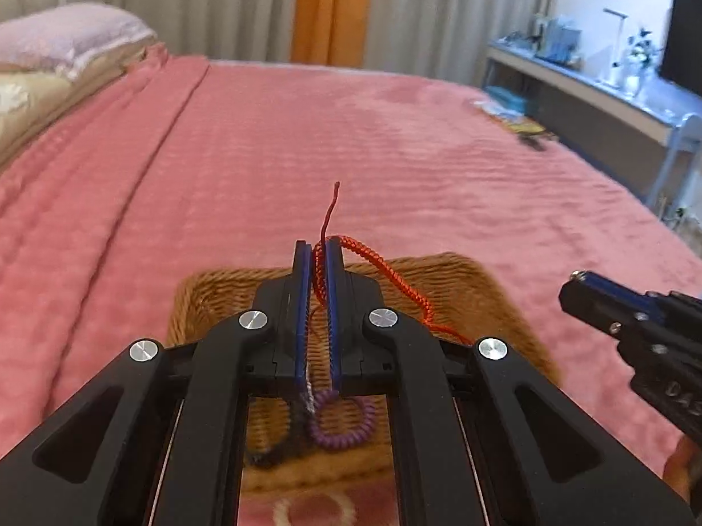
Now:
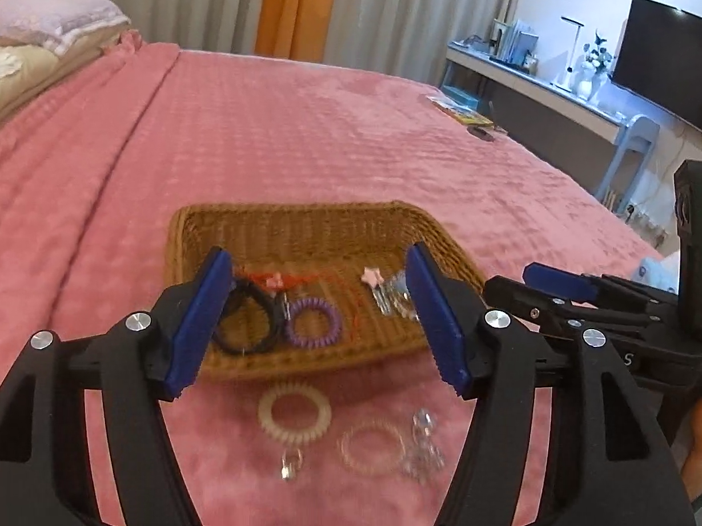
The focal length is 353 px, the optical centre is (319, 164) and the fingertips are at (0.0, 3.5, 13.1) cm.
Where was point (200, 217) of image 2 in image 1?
[212, 286]
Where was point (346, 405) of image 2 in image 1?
[375, 508]
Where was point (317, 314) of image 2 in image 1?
[348, 404]
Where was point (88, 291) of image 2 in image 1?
[90, 365]
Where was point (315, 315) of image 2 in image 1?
[345, 406]
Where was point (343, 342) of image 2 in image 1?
[376, 438]
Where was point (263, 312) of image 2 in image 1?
[283, 405]
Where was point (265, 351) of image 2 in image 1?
[285, 452]
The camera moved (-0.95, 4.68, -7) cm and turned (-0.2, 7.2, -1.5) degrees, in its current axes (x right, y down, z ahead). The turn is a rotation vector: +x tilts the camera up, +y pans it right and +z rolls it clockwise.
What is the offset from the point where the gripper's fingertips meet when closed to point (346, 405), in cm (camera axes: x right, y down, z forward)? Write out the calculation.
In image 1: (375, 508)
Lens distortion: too large to triangulate
Depth ≈ 23.1 cm
Right of the camera ≈ 2.1 cm
Down from the camera ≈ 19.0 cm
Offset = (right, down, depth) − fingertips = (2.1, 19.0, 23.1) − (0.0, 3.5, 13.1) = (2.1, 15.5, 10.0) cm
If I closed now, would that point be between the fingertips? no
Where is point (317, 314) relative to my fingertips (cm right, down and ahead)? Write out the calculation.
In image 1: (348, 404)
Lens distortion: too large to triangulate
Depth ≈ 29.4 cm
Right of the camera ≈ -0.1 cm
Down from the camera ≈ 13.3 cm
Offset = (right, down, depth) − fingertips = (-0.1, 13.3, 29.4) − (0.0, 3.5, 13.1) = (-0.1, 9.8, 16.3) cm
If I closed now, would that point be between the fingertips? no
